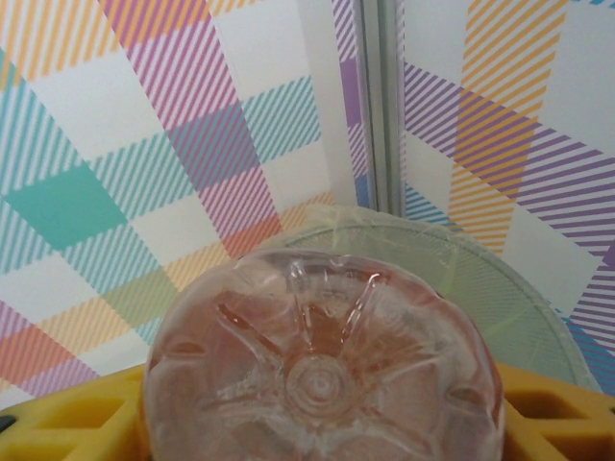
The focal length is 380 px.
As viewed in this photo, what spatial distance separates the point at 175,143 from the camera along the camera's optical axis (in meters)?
0.419

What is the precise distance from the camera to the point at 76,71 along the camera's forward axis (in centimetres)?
34.0

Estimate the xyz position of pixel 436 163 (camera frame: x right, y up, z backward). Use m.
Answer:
(0.162, 0.082, -0.455)

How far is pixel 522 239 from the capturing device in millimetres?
376

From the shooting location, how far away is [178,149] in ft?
1.392

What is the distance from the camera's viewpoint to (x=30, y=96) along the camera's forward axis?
337 millimetres

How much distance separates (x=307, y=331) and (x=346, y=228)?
0.271 m

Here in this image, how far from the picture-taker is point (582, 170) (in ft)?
0.928

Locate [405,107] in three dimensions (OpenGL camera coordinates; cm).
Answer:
(12.6, 15.3, -46.0)

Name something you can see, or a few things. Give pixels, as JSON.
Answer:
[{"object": "clear bottle", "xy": [322, 375]}]

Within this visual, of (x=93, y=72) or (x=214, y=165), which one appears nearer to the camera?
(x=93, y=72)

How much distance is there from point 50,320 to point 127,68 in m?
0.346

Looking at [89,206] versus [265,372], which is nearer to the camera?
[265,372]

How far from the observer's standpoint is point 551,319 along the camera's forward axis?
9.50 inches

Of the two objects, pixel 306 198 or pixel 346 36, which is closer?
pixel 346 36

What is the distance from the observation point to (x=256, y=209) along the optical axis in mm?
523

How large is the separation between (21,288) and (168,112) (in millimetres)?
280

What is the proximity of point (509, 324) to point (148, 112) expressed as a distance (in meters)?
0.383
